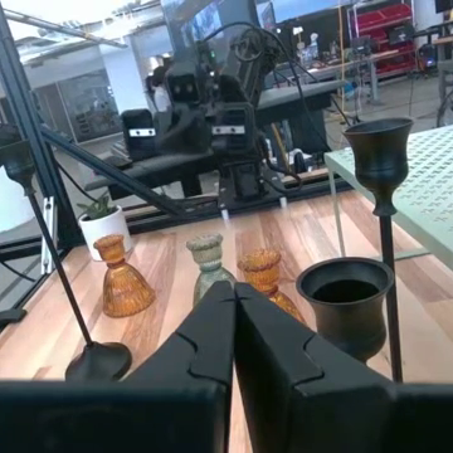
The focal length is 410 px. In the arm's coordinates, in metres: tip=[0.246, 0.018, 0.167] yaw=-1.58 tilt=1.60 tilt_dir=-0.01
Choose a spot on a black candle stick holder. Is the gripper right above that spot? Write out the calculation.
Black candle stick holder: pixel (376, 137)
Going straight down, the gripper lands: below the picture
Error right in the picture ≈ 0.075 m
Error up in the picture ≈ 0.086 m
Picture right, in the arm's axes = (cos(yaw), sin(yaw)) = (cos(-1.58), sin(-1.58)) = (-0.009, -1.000)
Picture up, in the arm's axes = (-sin(yaw), cos(yaw)) = (1.000, -0.009)
Move = error right × picture right + error up × picture up = 0.075 × (-0.009, -1.000) + 0.086 × (1.000, -0.009) = (0.085, -0.076) m
Goal = tip + move = (0.246, 0.018) + (0.085, -0.076) = (0.331, -0.058) m
Distance to move = √(0.085² + (-0.076)²) = 0.114 m
Lined up (within 0.02 m)? 0.114 ≥ 0.02, so no
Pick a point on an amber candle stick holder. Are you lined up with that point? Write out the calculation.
Amber candle stick holder: pixel (127, 293)
Going straight down, the gripper lands: below the picture
Error right in the picture ≈ -0.132 m
Error up in the picture ≈ 0.348 m
Picture right, in the arm's axes = (cos(yaw), sin(yaw)) = (cos(-1.58), sin(-1.58)) = (-0.009, -1.000)
Picture up, in the arm's axes = (-sin(yaw), cos(yaw)) = (1.000, -0.009)
Move = error right × picture right + error up × picture up = -0.132 × (-0.009, -1.000) + 0.348 × (1.000, -0.009) = (0.349, 0.129) m
Goal = tip + move = (0.246, 0.018) + (0.349, 0.129) = (0.595, 0.147) m
Distance to move = √(0.349² + 0.129²) = 0.372 m
Lined up (within 0.02 m)? 0.372 ≥ 0.02, so no
